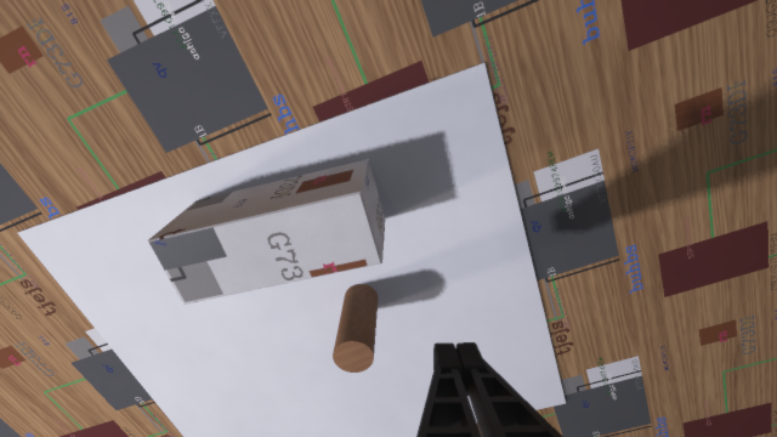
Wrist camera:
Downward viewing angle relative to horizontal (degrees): 65 degrees
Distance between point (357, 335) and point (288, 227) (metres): 0.073 m
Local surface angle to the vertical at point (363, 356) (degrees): 90 degrees
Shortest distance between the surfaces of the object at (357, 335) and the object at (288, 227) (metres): 0.041 m
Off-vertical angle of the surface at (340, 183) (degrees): 0 degrees
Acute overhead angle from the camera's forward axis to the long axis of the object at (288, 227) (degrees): 73 degrees
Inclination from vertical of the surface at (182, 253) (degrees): 90 degrees
